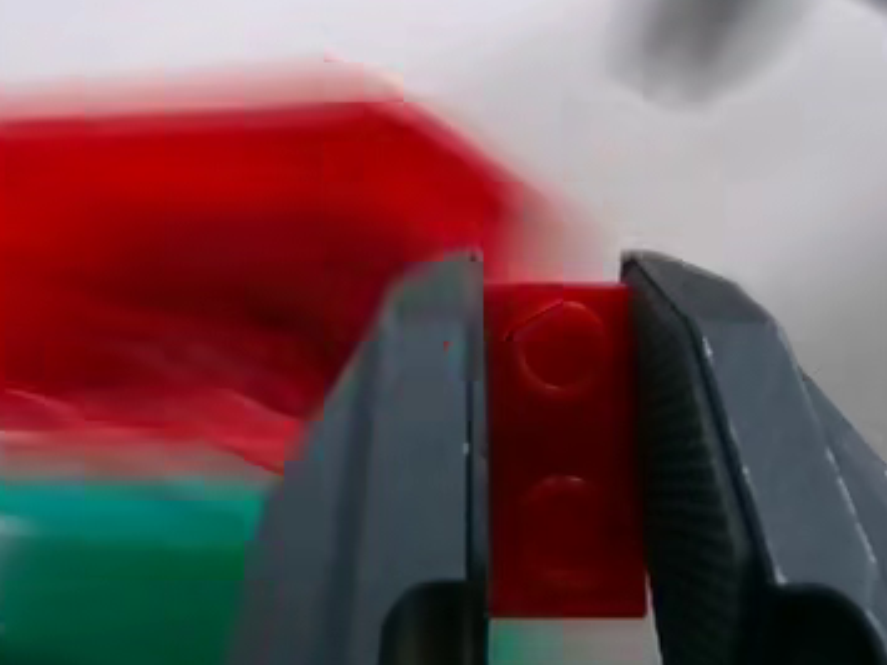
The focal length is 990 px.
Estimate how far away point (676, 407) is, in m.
0.074
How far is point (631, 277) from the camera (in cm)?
9.3
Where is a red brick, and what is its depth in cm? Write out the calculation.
Position in the image: (564, 449)
Edge pixels: (561, 284), (569, 617)
Size in the image = √((569 − 561)² + (617 − 284)²) = 333 px
Real size ≈ 2.9 cm
Depth = focal length × real size ÷ size in the image = 990 × 2.9 ÷ 333 = 8.6 cm
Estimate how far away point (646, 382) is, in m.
0.084
